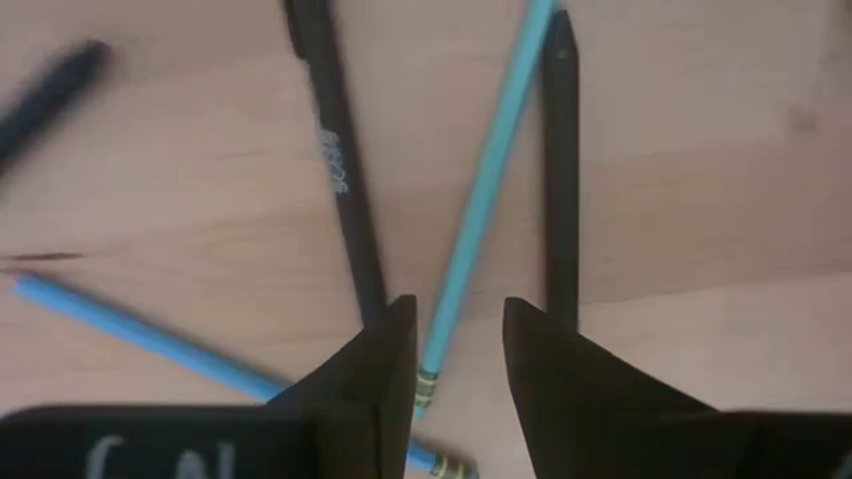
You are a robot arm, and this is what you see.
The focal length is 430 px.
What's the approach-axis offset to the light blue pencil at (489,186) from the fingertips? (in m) I'd say 0.037 meters.
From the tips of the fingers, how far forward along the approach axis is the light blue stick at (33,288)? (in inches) 1.5 inches in the pointing direction.
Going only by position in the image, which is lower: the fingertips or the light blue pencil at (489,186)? In the image, the fingertips appear lower than the light blue pencil at (489,186).
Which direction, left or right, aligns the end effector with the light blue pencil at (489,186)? Right, no doubt.
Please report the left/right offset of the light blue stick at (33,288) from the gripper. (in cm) Should be 14.8 centimeters left.
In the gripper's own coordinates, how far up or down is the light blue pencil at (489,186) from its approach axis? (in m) Move the gripper 0.023 meters up.
